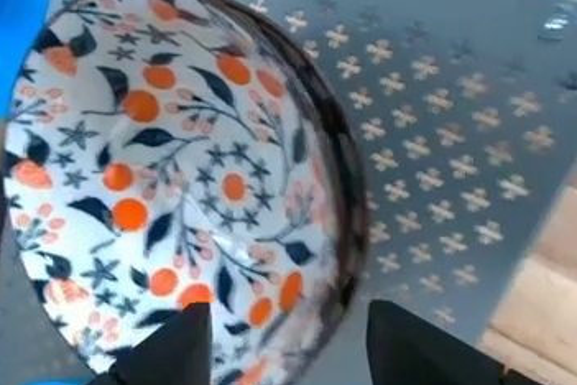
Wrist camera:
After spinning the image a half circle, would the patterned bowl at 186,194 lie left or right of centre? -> right
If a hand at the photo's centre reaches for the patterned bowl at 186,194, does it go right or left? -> left
